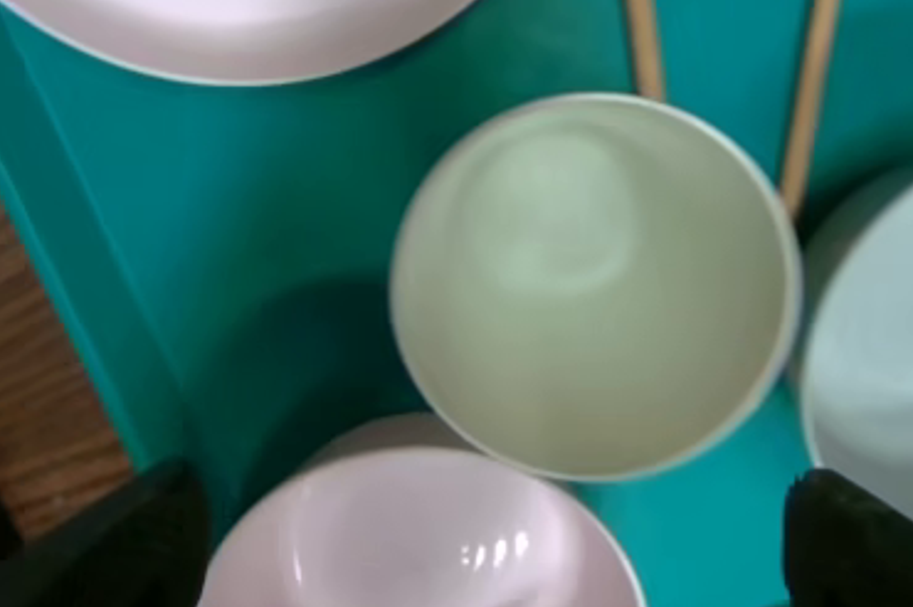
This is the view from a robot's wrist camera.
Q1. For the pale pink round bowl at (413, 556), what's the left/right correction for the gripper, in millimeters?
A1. For the pale pink round bowl at (413, 556): 27 millimeters to the left.

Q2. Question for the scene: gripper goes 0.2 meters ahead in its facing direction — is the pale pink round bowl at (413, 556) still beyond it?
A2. No.

